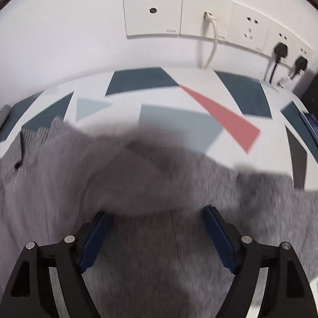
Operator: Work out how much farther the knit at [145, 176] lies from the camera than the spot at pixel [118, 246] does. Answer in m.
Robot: 0.030 metres
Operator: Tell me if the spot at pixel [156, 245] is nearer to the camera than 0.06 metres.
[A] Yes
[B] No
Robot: [B] No
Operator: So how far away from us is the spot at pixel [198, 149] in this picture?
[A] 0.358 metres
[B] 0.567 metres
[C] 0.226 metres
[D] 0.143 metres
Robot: [D] 0.143 metres
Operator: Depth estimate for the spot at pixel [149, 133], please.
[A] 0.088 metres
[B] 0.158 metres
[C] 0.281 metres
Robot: [B] 0.158 metres
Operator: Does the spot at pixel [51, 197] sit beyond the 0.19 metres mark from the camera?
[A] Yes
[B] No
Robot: [B] No
